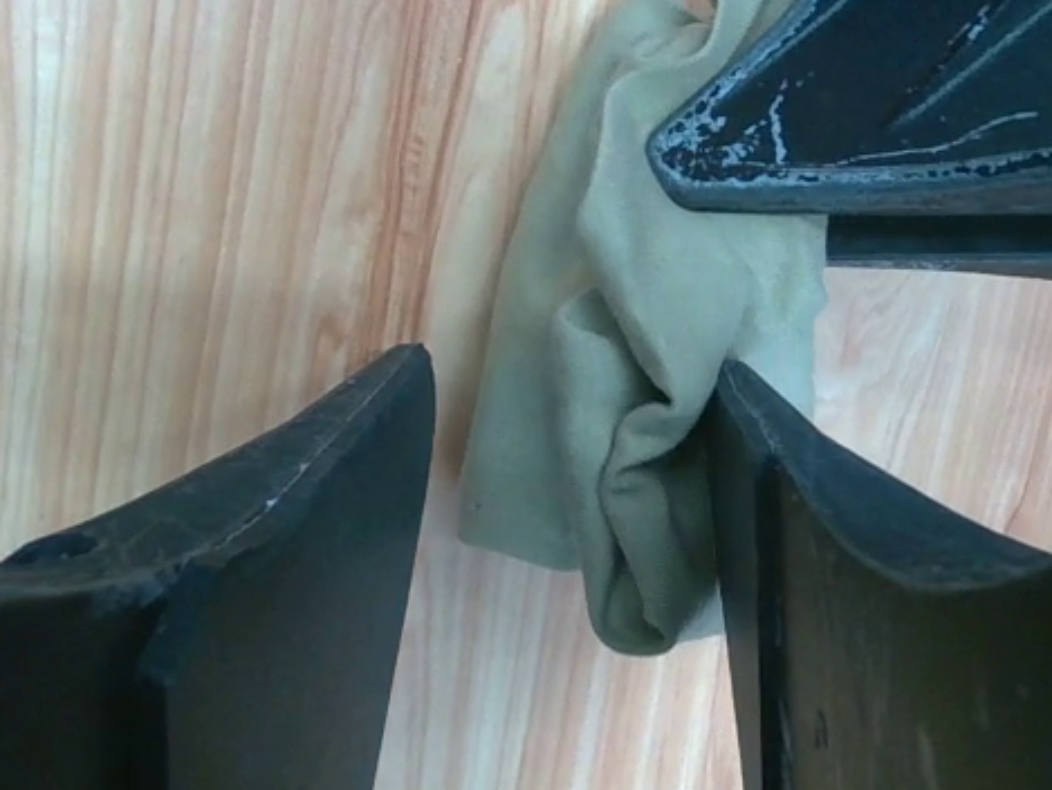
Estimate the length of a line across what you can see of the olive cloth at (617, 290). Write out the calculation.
Actual size ≈ 5.1 cm
Edge pixels: (504, 269), (812, 328)
Size in the image = √((812 − 504)² + (328 − 269)²) = 314 px
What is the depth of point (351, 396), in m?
0.13
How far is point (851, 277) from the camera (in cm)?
20.9
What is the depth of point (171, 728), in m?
0.06
